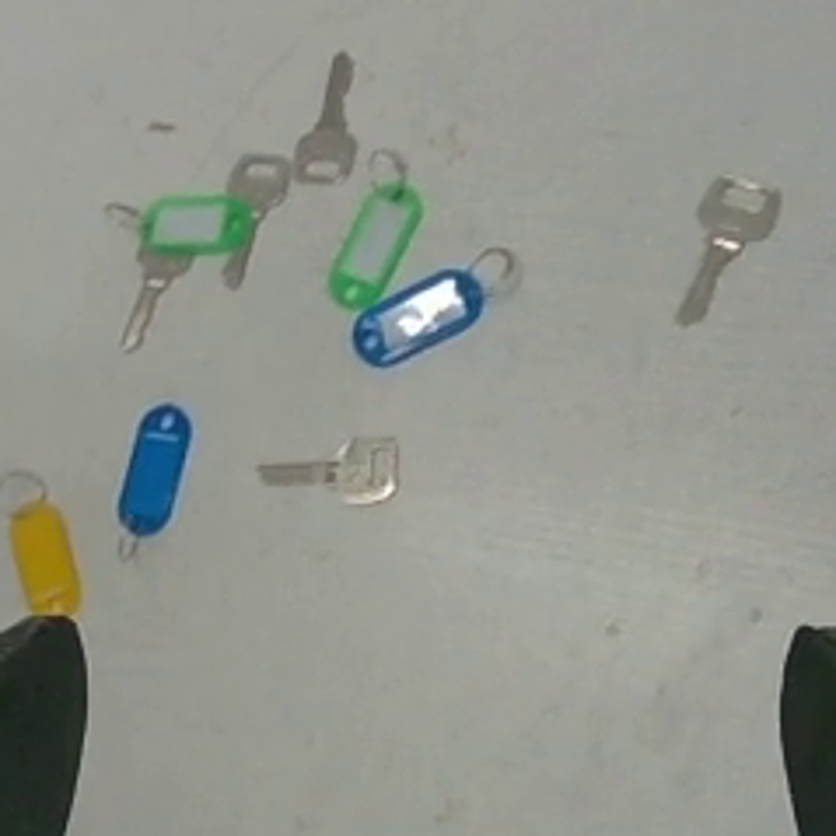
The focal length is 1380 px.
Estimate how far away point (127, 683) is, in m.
0.49
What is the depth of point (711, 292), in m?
0.44
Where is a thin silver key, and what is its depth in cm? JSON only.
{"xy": [739, 208], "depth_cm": 44.6}
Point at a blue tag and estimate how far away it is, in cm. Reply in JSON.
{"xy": [166, 431], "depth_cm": 50.5}
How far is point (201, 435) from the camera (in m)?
0.50
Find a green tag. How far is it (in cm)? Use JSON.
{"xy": [190, 225], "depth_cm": 52.3}
